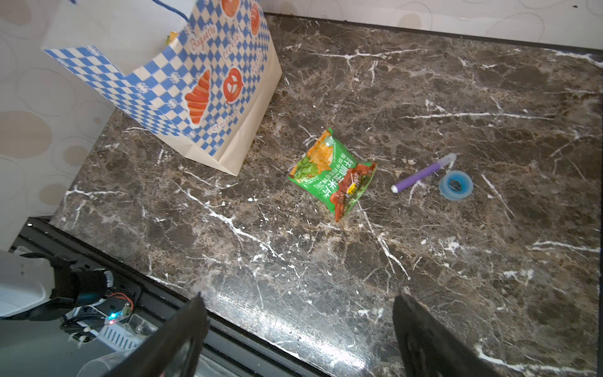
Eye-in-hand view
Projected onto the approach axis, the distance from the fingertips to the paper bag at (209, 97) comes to 26.7 cm.
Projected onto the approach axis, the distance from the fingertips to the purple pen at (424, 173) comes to 31.0 cm.
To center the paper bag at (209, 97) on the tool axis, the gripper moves 13.6 cm to the left and 5.9 cm up.
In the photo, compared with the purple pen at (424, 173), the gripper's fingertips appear lower.
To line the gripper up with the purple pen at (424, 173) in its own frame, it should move 23.3 cm to the right and 7.0 cm down.
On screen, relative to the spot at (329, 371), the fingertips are higher.
